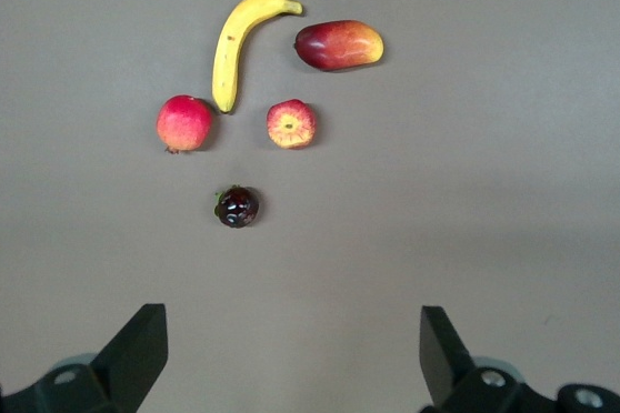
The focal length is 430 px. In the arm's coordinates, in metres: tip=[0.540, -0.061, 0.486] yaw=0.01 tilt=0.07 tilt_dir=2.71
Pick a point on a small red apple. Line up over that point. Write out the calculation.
Small red apple: pixel (290, 117)
Where the gripper would land: (336, 188)
Error right in the image ≈ -0.058 m
Error up in the image ≈ 0.105 m
Image right, in the arm's axes = (cos(yaw), sin(yaw)) = (cos(0.01), sin(0.01)) = (1.000, 0.010)
Image up, in the arm's axes = (-sin(yaw), cos(yaw)) = (-0.010, 1.000)
Move = error right · image right + error up · image up = -0.058 · (1.000, 0.010) + 0.105 · (-0.010, 1.000) = (-0.059, 0.104) m
Target = tip + move = (0.540, -0.061) + (-0.059, 0.104) = (0.481, 0.043) m
Distance to move = √((-0.059)² + 0.104²) = 0.120 m
Already lined up (within 0.02 m)? 0.120 ≥ 0.02, so no
